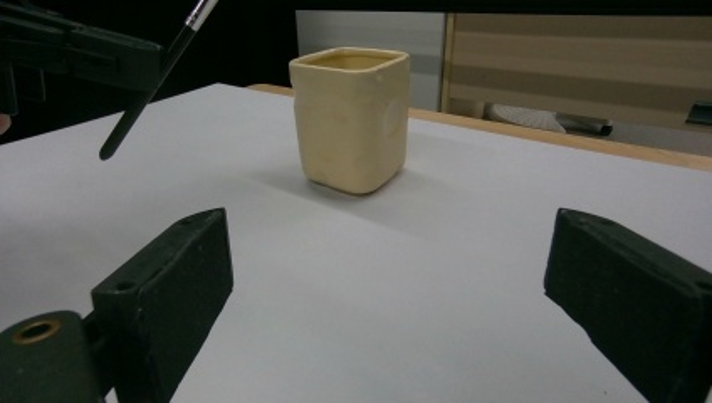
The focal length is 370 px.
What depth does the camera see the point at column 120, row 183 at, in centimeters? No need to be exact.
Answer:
about 36 centimeters
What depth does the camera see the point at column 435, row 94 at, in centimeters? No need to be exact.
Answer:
about 155 centimeters
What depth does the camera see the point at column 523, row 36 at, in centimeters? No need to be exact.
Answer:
about 128 centimeters
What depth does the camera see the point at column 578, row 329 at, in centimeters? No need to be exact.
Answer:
about 20 centimeters
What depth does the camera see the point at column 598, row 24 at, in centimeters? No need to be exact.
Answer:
about 114 centimeters
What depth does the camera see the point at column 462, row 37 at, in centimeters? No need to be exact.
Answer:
about 140 centimeters
